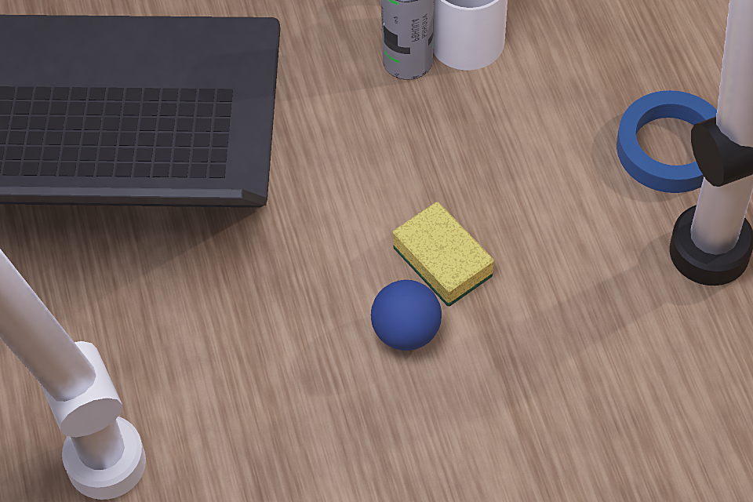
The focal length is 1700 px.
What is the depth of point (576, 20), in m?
1.822
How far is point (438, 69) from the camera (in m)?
1.791
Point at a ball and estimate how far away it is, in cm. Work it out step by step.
Pixel: (405, 314)
Edge pixels: (371, 314), (441, 314)
Size in pixels = 441 − 371 = 70 px
Physical size ≈ 6.5 cm
Distance from the camera = focal length × physical size / size in pixels = 1700 × 6.5 / 70 = 157.9 cm
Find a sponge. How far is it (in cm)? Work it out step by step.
Pixel: (442, 253)
Edge pixels: (410, 218), (475, 288)
Size in pixels = √((475 − 410)² + (288 − 218)²) = 96 px
Physical size ≈ 9.3 cm
Distance from the camera = focal length × physical size / size in pixels = 1700 × 9.3 / 96 = 164.7 cm
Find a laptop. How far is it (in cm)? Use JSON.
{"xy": [136, 110], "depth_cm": 175.5}
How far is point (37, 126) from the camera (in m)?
1.747
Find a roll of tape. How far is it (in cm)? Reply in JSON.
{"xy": [642, 161], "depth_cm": 169.4}
